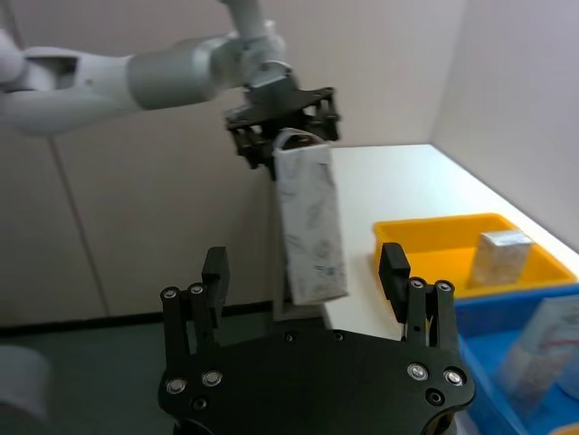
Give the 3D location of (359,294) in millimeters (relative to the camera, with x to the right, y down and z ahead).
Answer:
(112, 128, 578)

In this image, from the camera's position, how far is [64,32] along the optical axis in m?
0.816

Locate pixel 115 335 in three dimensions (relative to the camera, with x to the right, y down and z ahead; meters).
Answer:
(-0.641, 0.436, 1.287)

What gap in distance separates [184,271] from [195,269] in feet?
0.134

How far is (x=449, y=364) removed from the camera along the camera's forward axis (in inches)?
4.57

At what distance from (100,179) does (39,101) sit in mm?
569

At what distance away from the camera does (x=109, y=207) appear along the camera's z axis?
1054 mm

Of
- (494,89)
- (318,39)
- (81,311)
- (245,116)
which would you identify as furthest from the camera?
(81,311)

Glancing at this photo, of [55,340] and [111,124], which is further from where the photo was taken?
[55,340]

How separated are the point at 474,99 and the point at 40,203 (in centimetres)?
121.7

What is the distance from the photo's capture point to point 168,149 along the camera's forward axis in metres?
0.986

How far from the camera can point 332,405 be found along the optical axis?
0.336 ft

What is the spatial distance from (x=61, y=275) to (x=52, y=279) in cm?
3.9

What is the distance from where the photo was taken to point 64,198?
1.017 m

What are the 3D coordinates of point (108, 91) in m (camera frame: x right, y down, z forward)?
(-0.240, -0.163, 0.463)

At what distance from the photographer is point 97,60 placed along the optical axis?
467mm

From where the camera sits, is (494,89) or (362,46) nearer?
(494,89)

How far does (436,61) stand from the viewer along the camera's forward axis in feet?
3.270

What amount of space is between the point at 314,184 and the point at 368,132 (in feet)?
3.060

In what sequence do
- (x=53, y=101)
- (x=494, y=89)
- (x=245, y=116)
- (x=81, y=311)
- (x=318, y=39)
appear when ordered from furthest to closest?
1. (x=81, y=311)
2. (x=318, y=39)
3. (x=494, y=89)
4. (x=53, y=101)
5. (x=245, y=116)

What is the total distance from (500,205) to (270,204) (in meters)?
0.637

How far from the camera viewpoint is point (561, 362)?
1.182 feet
